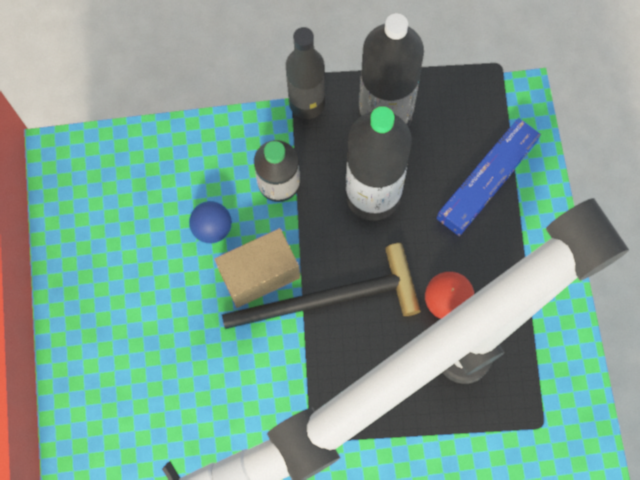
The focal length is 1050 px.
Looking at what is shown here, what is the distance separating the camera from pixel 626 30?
7.954ft

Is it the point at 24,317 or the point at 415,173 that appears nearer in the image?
the point at 24,317

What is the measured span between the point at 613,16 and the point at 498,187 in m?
0.98

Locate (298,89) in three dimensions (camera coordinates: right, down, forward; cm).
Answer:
(-3.3, -23.1, 160.6)

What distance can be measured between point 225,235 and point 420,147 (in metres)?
0.35

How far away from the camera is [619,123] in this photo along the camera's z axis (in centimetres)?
235.9

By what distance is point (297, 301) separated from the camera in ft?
5.25

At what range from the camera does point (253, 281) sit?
155.7 cm

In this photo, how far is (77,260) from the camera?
1649mm

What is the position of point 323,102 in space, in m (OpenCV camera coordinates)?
(0.006, -0.223, 1.692)

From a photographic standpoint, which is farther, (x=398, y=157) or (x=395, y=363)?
(x=398, y=157)

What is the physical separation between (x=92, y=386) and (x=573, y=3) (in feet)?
4.88

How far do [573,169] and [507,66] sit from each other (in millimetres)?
286

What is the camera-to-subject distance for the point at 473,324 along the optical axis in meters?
1.16

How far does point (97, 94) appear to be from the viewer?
7.846ft

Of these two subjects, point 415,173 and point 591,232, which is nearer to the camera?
point 591,232

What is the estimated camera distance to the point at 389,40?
4.704 feet
